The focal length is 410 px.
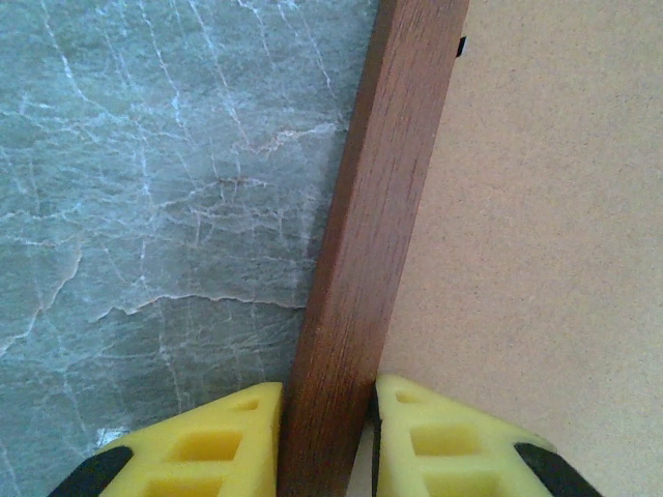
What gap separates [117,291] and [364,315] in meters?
0.053

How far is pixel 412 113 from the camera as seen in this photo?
0.272ft

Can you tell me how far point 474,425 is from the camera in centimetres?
6.9

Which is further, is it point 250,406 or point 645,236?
point 645,236

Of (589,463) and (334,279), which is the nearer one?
(334,279)

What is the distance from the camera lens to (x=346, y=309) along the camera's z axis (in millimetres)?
83

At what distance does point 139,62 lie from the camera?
84 mm

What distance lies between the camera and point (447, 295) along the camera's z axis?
0.101 metres

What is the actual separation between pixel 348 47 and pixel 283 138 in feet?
0.085

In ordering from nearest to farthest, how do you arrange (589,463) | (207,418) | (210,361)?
(207,418)
(210,361)
(589,463)

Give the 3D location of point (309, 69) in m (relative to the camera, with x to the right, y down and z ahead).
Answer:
(-0.004, -0.040, 0.091)

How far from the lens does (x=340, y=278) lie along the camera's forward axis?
0.268ft

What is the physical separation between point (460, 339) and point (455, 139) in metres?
0.050

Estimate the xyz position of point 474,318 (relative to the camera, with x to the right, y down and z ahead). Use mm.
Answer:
(38, 18, 103)

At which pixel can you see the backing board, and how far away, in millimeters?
(527, 208), 104 millimeters

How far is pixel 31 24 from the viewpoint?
79 millimetres

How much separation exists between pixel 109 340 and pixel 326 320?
0.048 metres

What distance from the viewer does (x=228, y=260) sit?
92 millimetres
